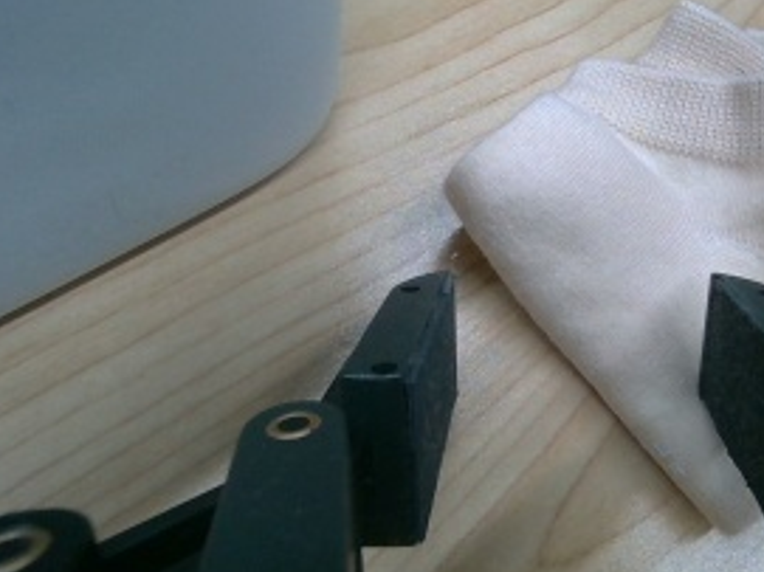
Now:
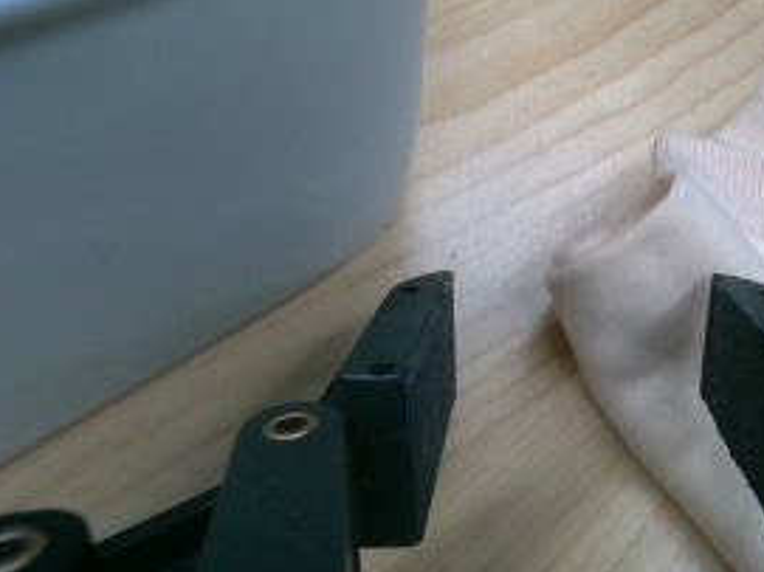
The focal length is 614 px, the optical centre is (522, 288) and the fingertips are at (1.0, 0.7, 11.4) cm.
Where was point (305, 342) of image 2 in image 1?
[238, 249]
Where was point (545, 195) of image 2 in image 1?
[472, 117]
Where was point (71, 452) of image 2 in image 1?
out of view
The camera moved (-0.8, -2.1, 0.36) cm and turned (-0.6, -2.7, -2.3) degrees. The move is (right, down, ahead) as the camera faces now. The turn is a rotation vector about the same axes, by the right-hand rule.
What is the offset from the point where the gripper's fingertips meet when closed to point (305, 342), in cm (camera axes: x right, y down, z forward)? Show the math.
Match in image 1: (238, 249)
Lens distortion: small
Without the rotation = (238, 249) rotated by (0.6, 2.7, 2.3) degrees = (274, 233)
Disparity in y = 233 - 342 = -109 px
Pixels from centre = 233 - 288 = -55 px
Depth = (focal length * move down - pixels from centre * move ahead) / disparity = (614 * (-2.1) - (-55) * 0.36) / (-109) = (-1289.4 - (-19.8)) / (-109) = -1269.6 / (-109) = 11.6 cm
Right of the camera = (x - centre x) * depth / focal length = (305 - 522) * 11.6 / 614 = -4.1 cm
Down from the camera = (y - centre y) * depth / focal length = (342 - 288) * 11.6 / 614 = 1.0 cm
From the fingertips = (right, down, depth) - fingertips = (-4.1, 1.0, 11.6) - (1.0, 0.7, 11.4) = (-5.1, 0.3, 0.2) cm
Between the fingers? no
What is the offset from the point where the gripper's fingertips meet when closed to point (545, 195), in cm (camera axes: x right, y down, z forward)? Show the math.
Match in image 1: (472, 117)
Lens distortion: small
Without the rotation = (472, 117) rotated by (0.6, 2.7, 2.3) degrees = (508, 109)
Disparity in y = 109 - 195 = -86 px
Pixels from centre = 109 - 288 = -179 px
Depth = (focal length * move down - pixels from centre * move ahead) / disparity = (614 * (-2.1) - (-179) * 0.36) / (-86) = (-1289.4 - (-64.44)) / (-86) = -1224.96 / (-86) = 14.2 cm
Right of the camera = (x - centre x) * depth / focal length = (545 - 522) * 14.2 / 614 = 0.5 cm
Down from the camera = (y - centre y) * depth / focal length = (195 - 288) * 14.2 / 614 = -2.2 cm
From the fingertips = (right, down, depth) - fingertips = (0.5, -2.2, 14.2) - (1.0, 0.7, 11.4) = (-0.5, -2.9, 2.8) cm
Between the fingers? no
